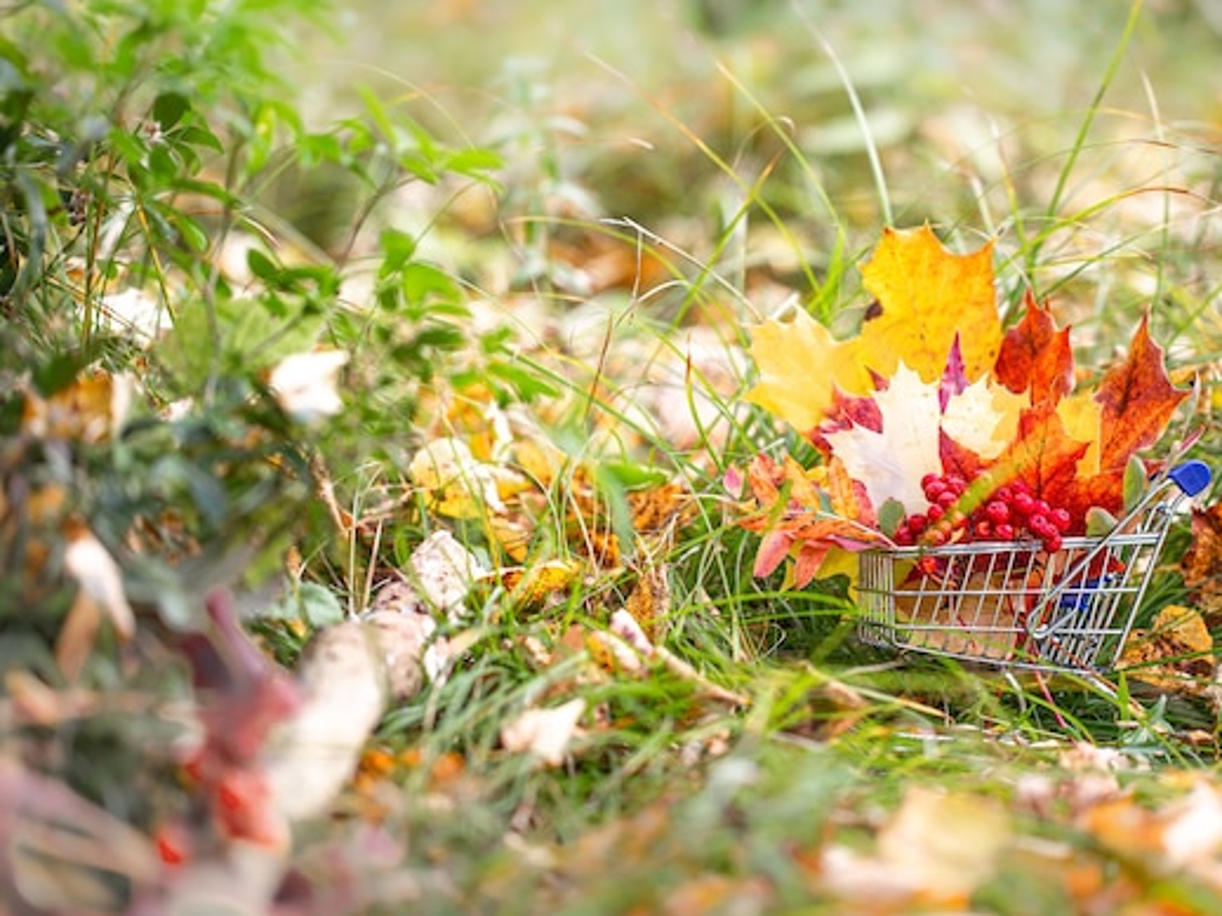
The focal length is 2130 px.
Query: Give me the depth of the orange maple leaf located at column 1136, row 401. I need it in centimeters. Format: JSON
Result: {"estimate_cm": 70.1}
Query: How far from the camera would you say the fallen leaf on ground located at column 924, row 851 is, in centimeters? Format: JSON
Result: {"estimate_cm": 52.8}
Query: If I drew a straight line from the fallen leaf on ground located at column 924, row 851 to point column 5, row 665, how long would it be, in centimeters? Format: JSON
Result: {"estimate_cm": 23.4}
